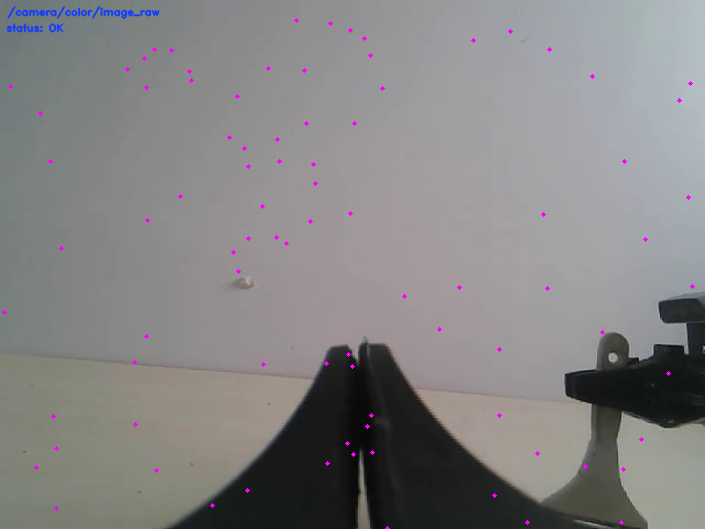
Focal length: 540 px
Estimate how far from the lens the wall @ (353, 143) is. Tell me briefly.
It's roughly 68.0 cm from the lens.

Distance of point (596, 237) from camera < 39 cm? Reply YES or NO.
NO

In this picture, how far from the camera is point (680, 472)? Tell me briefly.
Point (680, 472) sits about 75.4 cm away.

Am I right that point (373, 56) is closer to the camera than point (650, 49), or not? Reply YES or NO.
YES

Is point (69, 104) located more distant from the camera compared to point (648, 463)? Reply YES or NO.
NO

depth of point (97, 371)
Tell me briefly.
Roughly 64.0 cm.

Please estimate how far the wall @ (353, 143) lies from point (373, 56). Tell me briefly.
~10.6 cm

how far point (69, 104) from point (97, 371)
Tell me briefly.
About 30.4 cm.

